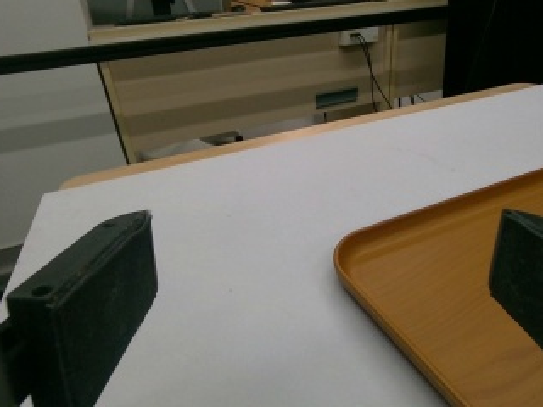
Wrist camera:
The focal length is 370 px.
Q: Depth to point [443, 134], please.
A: Around 41.7 cm.
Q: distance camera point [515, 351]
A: Its depth is about 16.1 cm.
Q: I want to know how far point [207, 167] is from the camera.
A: Somewhere near 39.9 cm.
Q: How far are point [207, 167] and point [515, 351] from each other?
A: Roughly 31.6 cm.
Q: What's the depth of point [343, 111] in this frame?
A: The camera is 168.7 cm from point [343, 111].
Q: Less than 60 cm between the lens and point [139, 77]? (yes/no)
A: No.
